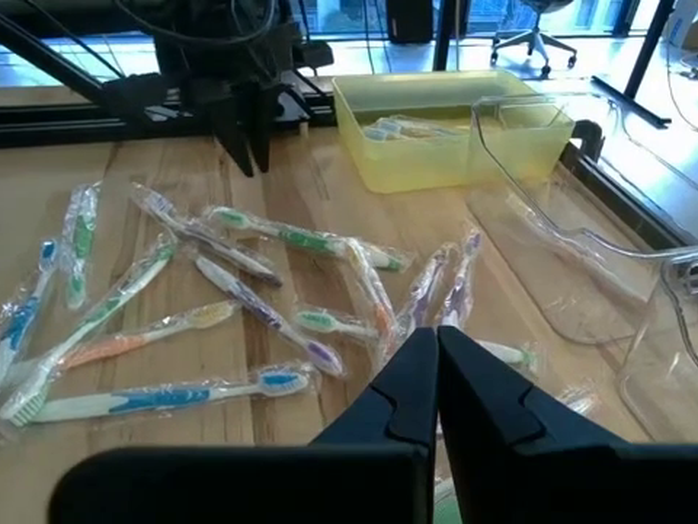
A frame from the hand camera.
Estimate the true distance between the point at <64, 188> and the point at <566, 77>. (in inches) 133.4in
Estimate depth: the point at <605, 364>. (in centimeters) 33.9cm
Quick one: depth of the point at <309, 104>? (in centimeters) 63.8cm
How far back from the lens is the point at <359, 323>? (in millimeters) 369mm
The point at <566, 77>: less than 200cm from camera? nope
